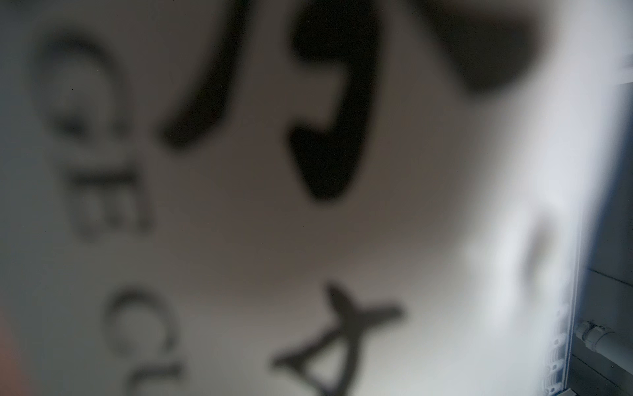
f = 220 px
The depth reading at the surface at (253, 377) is 8.5 cm.
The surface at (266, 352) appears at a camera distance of 8.4 cm.
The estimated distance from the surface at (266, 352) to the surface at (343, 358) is 2.9 cm.
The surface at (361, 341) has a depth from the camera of 8.1 cm.
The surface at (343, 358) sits 8.4 cm from the camera.
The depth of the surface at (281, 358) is 8.4 cm.
